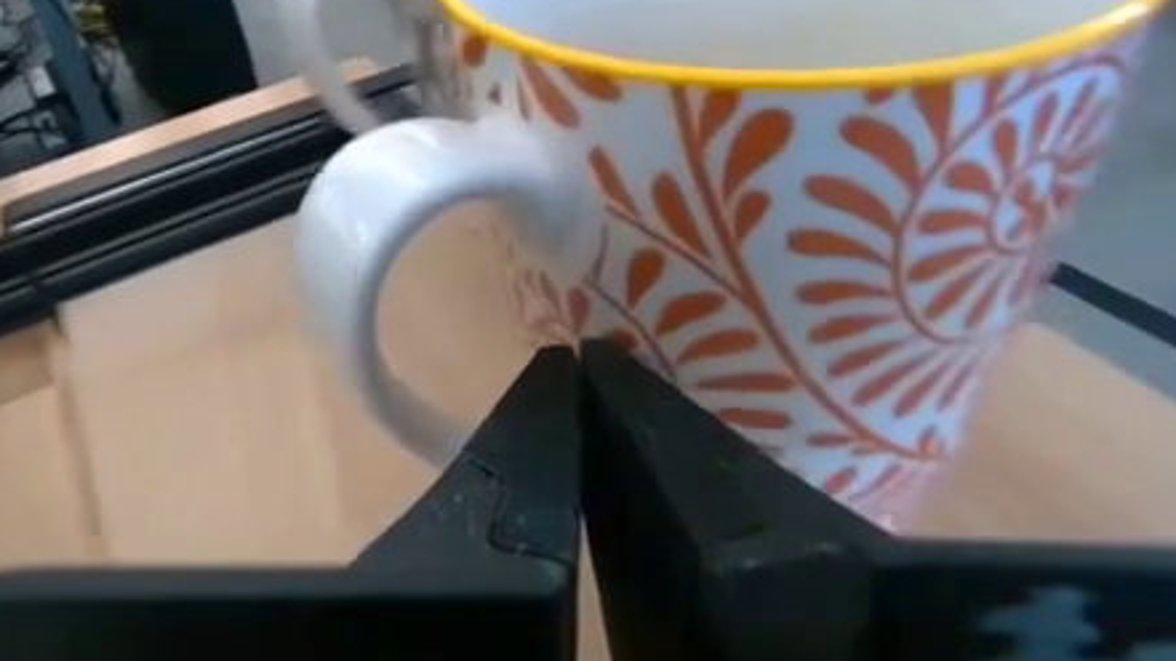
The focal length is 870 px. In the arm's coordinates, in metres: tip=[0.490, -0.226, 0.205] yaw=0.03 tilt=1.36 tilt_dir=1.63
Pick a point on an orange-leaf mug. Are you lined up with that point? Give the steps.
Orange-leaf mug: at (806, 145)
Where the gripper would land if lowered straight down: (592, 657)
Gap right in the image ≈ 0.029 m
Gap up in the image ≈ 0.005 m
Image right, in the arm's axes = (cos(yaw), sin(yaw)) = (cos(0.03), sin(0.03)) = (1.000, 0.030)
Image up, in the arm's axes = (-sin(yaw), cos(yaw)) = (-0.030, 1.000)
Move = gap right * image right + gap up * image up = 0.029 * (1.000, 0.030) + 0.005 * (-0.030, 1.000) = (0.029, 0.006) m
Target = tip + move = (0.490, -0.226) + (0.029, 0.006) = (0.519, -0.220) m
Length of the move = sqrt(0.029^2 + 0.006^2) = 0.030 m
Lined up (within 0.02 m)? 0.030 >= 0.02, so no
